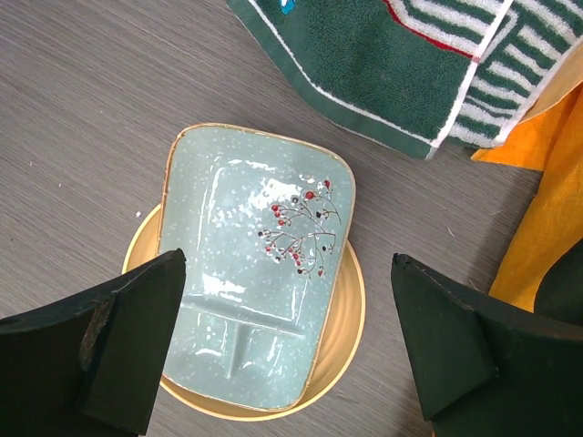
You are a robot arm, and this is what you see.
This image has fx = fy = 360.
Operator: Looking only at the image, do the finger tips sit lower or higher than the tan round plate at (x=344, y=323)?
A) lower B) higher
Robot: B
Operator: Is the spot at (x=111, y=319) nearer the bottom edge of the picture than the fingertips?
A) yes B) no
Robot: A
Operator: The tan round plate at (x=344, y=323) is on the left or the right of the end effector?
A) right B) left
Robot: A
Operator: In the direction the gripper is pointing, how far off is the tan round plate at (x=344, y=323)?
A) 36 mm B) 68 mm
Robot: A
